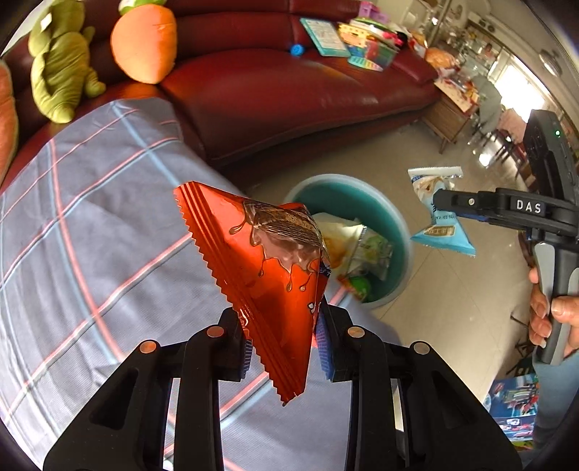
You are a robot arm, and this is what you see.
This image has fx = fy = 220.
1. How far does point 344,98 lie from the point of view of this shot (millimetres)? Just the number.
621
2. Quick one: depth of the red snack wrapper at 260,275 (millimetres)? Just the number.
78
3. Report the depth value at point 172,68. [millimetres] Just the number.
544
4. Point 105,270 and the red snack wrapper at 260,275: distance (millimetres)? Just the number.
203
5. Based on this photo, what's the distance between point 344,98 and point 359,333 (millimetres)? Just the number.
756
